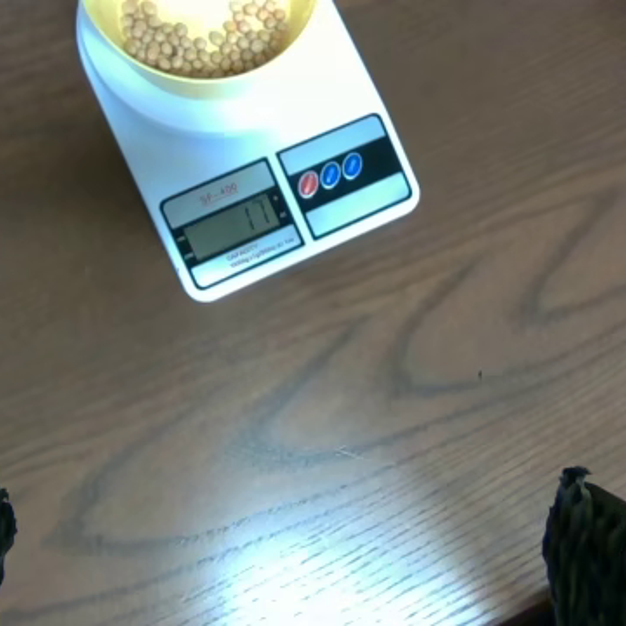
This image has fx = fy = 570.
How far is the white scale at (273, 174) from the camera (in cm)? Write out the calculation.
Physical size ≈ 15.0 cm
Opposite edges: (128, 161), (359, 57)
Size in pixels = √((359 − 128)² + (161 − 57)²) = 253 px
Distance from the camera = focal length × physical size / size in pixels = 570 × 15.0 / 253 = 33.8 cm
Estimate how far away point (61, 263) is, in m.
0.329
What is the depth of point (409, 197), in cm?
33.8
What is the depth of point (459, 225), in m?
0.356
